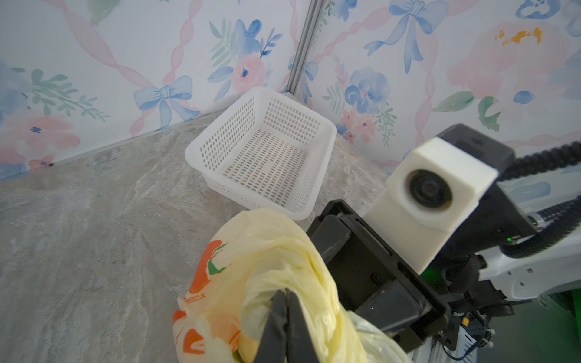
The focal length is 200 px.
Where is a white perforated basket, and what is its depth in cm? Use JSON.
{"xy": [261, 153], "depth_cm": 57.4}
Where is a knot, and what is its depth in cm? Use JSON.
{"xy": [166, 89], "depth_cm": 50.3}
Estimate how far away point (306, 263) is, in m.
0.103
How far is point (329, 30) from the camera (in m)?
0.675
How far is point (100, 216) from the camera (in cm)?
37.3
